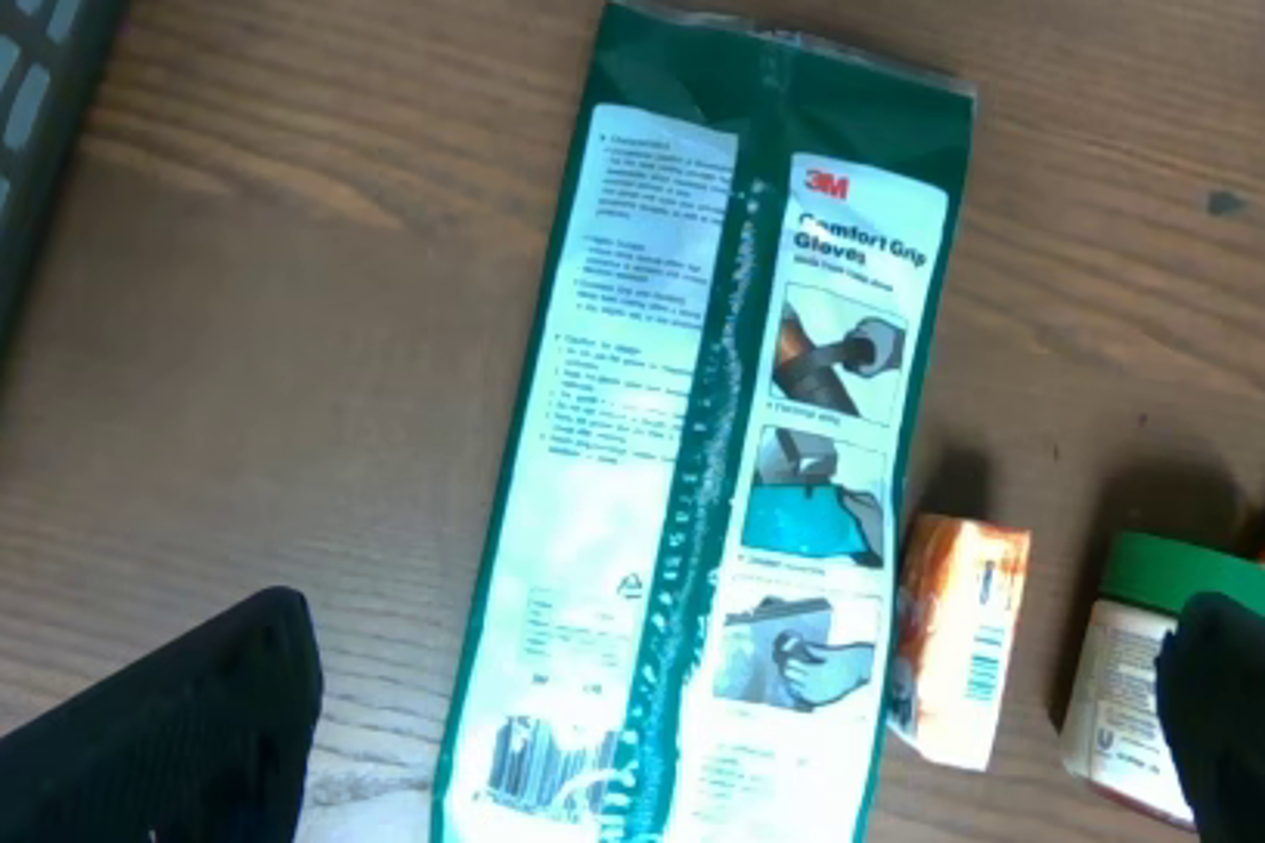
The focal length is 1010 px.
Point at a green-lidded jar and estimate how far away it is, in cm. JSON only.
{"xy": [1164, 571], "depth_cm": 34.7}
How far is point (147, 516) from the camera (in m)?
0.34
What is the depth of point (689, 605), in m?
0.31
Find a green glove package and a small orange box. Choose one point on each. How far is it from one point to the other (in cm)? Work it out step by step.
Green glove package: pixel (668, 705), depth ~ 31.1 cm
Small orange box: pixel (962, 581), depth ~ 32.1 cm
Difference across the image ~ 10.0 cm
Depth difference = 32.1 - 31.1 = 1.0 cm
Total distance = sqrt(difference across the image**2 + depth difference**2) = sqrt(10.0**2 + 1.0**2) = 10.0 cm
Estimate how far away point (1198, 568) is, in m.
0.34
